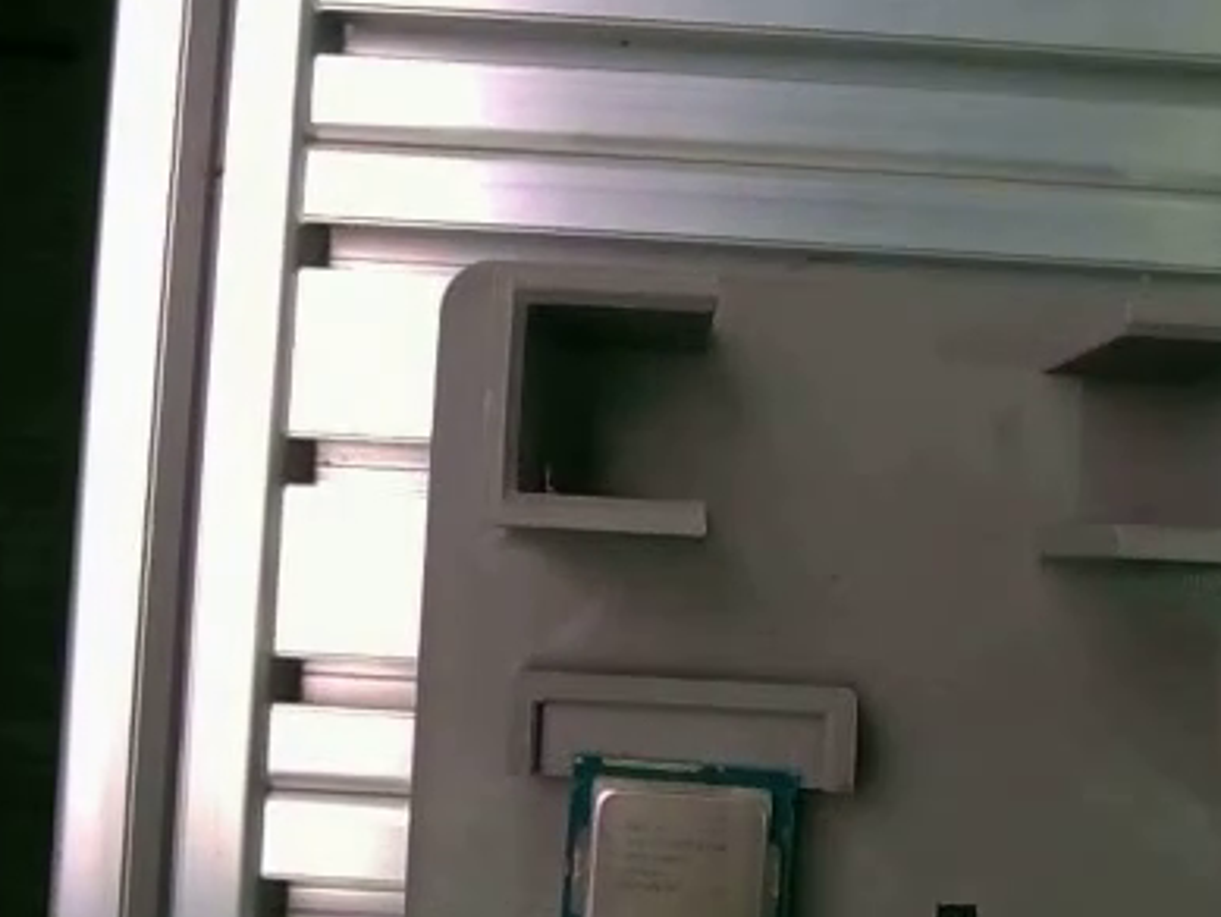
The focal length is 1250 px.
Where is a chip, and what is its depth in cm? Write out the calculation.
Location: (679, 849)
Edges: (568, 864), (790, 882)
Span in the image = √((790 − 568)² + (882 − 864)²) = 223 px
Actual span ≈ 3.7 cm
Depth = focal length × actual span ÷ span in the image = 1250 × 3.7 ÷ 223 = 20.7 cm
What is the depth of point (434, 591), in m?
0.223
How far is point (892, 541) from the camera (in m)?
0.222
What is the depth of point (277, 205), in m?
0.231
